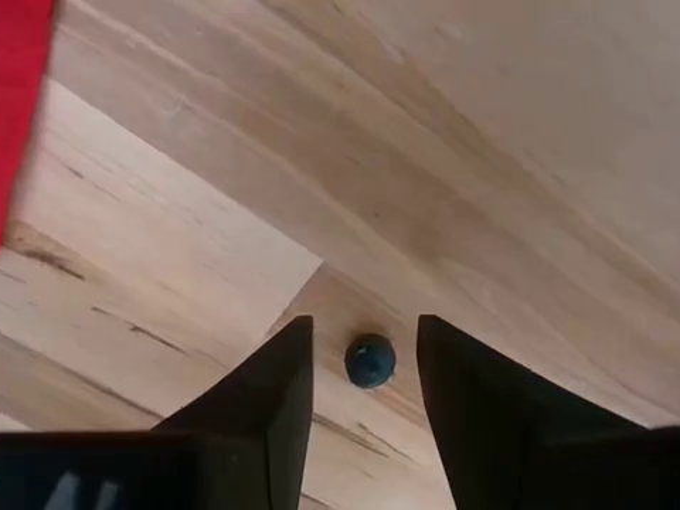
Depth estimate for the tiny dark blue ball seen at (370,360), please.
Roughly 13.1 centimetres.
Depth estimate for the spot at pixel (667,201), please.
Roughly 11.3 centimetres.
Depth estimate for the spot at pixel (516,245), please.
Roughly 12.3 centimetres.
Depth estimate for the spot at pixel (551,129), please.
Roughly 10.8 centimetres.
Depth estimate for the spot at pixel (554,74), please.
Roughly 10.3 centimetres.
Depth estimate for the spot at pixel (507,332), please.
Roughly 13.5 centimetres.
